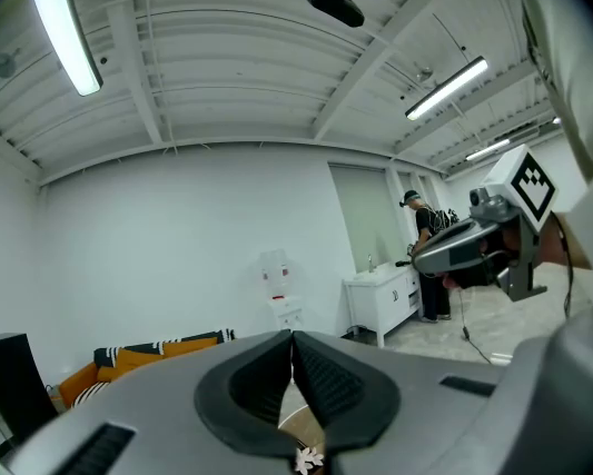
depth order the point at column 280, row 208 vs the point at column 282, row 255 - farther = point at column 280, row 208
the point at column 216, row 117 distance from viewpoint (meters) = 1.62
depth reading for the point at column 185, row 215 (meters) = 1.60
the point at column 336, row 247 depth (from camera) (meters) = 2.20
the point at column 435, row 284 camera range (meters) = 1.80
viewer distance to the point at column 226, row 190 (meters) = 1.82
